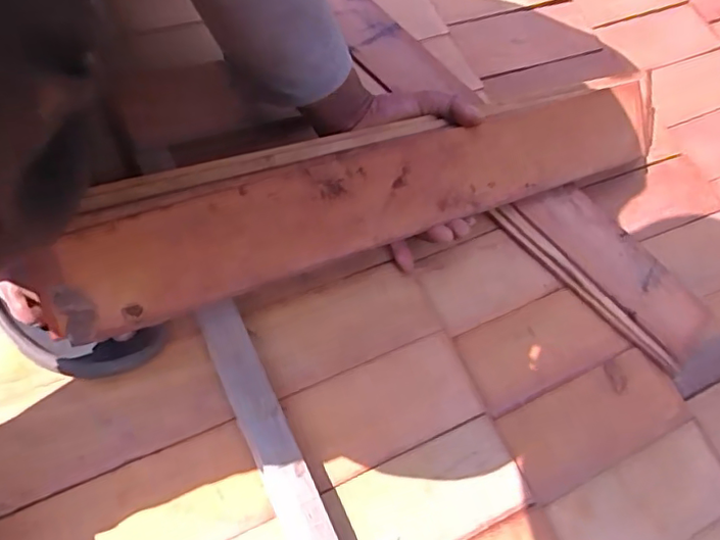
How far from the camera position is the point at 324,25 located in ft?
1.52

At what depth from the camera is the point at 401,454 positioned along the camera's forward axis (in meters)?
0.48

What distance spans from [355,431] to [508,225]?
0.897 feet

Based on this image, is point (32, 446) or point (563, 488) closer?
point (32, 446)

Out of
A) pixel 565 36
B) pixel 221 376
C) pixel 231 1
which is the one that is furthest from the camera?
pixel 565 36

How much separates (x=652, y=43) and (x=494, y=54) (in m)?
0.23

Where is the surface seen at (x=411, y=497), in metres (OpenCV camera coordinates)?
(0.041, 0.185, 0.472)

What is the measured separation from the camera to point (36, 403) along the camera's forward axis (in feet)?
1.42

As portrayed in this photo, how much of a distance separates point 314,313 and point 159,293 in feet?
0.46

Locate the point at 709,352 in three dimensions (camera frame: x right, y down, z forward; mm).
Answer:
(351, 84, 605)

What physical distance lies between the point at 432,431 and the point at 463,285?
0.15m

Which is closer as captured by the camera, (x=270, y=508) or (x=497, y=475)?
(x=270, y=508)

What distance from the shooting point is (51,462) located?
1.371ft

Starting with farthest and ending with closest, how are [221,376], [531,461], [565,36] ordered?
[565,36], [531,461], [221,376]

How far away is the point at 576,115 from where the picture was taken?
2.092 ft

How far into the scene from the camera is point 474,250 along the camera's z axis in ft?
1.96

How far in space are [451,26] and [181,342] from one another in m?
0.51

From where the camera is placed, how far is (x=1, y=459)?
409 mm

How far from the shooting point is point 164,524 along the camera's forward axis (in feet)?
1.38

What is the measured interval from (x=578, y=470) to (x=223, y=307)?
346mm

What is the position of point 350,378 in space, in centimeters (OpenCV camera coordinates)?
(-0.8, 9.3, 49.7)

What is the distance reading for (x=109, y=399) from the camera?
0.44 m
